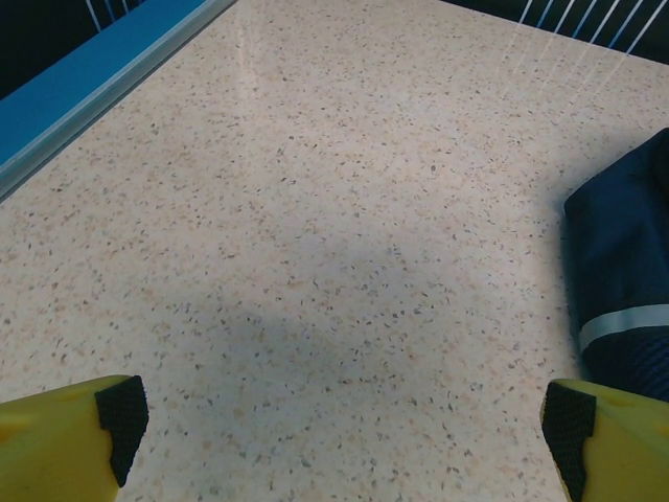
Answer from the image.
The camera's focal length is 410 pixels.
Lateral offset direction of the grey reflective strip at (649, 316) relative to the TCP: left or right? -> right
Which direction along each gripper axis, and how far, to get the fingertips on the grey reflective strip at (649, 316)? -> 13.7 cm to the right; 3.4 cm down; 8.0 cm forward
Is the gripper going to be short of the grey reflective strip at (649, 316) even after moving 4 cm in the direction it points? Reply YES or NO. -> YES
